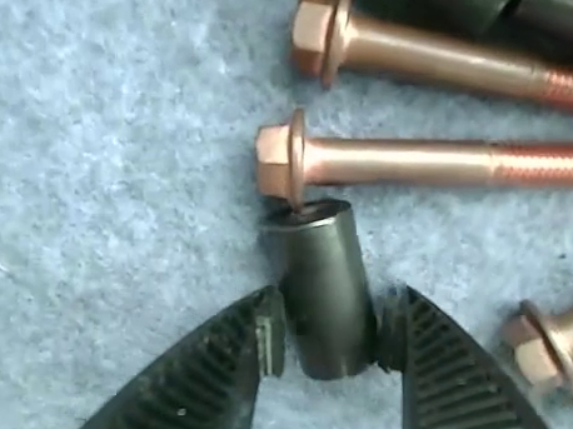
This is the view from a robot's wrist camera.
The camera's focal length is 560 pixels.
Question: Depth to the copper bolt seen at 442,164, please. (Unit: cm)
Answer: 10.6 cm, roughly.

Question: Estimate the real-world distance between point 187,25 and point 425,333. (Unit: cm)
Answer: ~7.7 cm

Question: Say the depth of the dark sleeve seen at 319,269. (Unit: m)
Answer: Around 0.105 m.

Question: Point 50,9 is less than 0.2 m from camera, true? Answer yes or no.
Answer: Yes

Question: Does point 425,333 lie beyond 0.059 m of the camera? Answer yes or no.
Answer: Yes

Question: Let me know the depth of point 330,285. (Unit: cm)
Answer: That's 10.6 cm.

